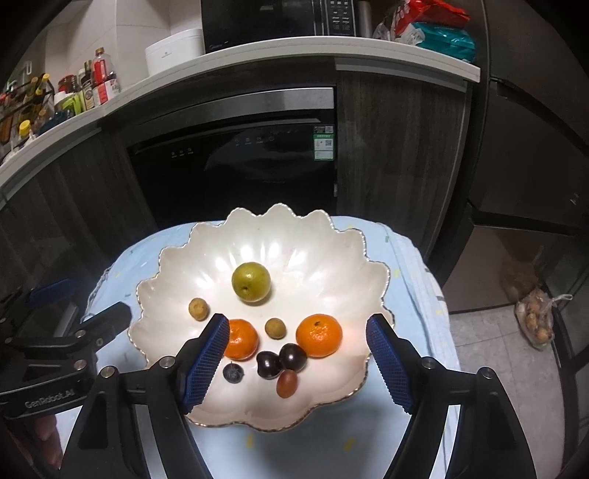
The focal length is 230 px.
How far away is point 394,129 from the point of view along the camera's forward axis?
1.390ft

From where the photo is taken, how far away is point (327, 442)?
0.156m

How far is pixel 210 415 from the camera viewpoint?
0.470ft

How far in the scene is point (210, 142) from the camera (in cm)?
47.6

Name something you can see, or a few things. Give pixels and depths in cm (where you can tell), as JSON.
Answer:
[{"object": "blueberry", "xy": [233, 374], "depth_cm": 20.1}, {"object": "green fruit", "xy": [251, 282], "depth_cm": 25.4}, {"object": "bag", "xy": [538, 321]}, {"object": "white scalloped plate", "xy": [302, 247], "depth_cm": 31.1}]

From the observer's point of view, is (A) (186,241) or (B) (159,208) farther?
(B) (159,208)

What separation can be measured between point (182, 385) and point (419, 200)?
0.635m

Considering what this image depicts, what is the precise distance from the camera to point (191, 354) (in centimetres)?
7.6

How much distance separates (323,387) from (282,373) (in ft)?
0.128

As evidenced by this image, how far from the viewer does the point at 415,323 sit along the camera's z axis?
0.238m

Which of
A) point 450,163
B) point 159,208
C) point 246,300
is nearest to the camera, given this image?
point 246,300

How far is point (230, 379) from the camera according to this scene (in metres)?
0.200

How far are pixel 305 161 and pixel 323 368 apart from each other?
0.448 meters

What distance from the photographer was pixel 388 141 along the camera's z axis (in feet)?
1.462

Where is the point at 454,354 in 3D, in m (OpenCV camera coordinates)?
(0.184, 0.118, 0.200)

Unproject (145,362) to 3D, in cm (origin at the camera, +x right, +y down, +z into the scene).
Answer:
(-19.8, 14.0, 21.9)

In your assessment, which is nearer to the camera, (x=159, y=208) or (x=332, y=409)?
(x=332, y=409)

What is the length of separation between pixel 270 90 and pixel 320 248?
362 millimetres
